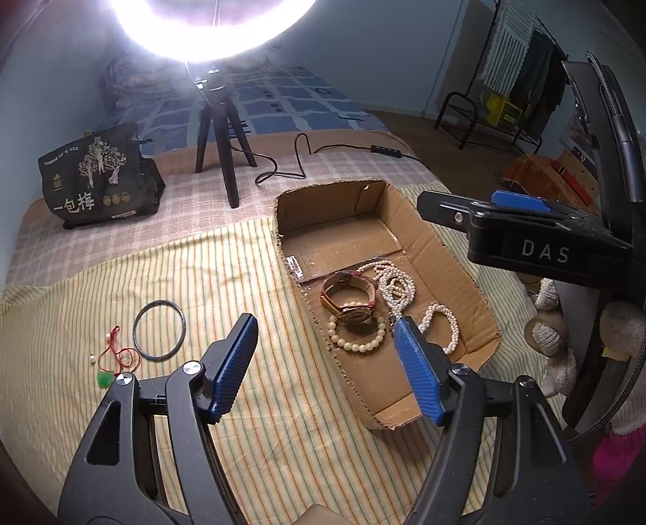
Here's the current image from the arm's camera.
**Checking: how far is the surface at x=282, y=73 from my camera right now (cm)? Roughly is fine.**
approximately 101 centimeters

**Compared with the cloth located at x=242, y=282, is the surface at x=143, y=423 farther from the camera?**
no

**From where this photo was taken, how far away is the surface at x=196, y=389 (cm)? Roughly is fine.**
approximately 7 centimeters

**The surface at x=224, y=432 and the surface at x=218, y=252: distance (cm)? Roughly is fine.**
approximately 21 centimeters

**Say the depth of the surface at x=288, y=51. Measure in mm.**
approximately 1144 millimeters

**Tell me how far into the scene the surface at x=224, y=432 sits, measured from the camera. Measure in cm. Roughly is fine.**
approximately 17 centimeters

